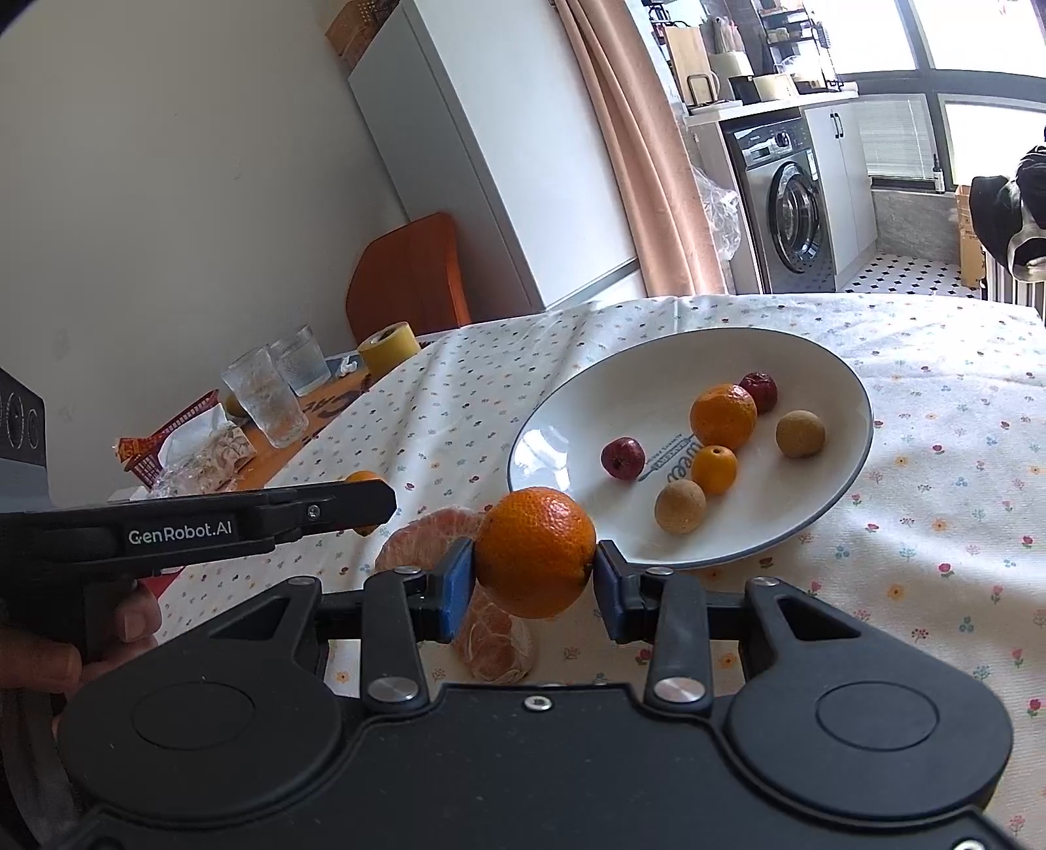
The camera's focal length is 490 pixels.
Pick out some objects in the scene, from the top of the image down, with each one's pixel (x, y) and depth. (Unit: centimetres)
1. washing machine: [775, 161], 141.1 cm
2. pink curtain: [669, 224], 115.3 cm
3. orange chair: [410, 273], 123.4 cm
4. yellow tape roll: [391, 346], 61.9 cm
5. clear drinking glass: [299, 357], 73.0 cm
6. clear drinking glass: [254, 379], 54.0 cm
7. red grape: [761, 386], 27.7 cm
8. white plate: [646, 392], 33.2 cm
9. brown longan fruit: [800, 434], 23.3 cm
10. red grape: [624, 459], 27.9 cm
11. red basket: [145, 465], 61.8 cm
12. brown longan fruit: [680, 507], 22.7 cm
13. peeled pomelo segment: [495, 646], 20.6 cm

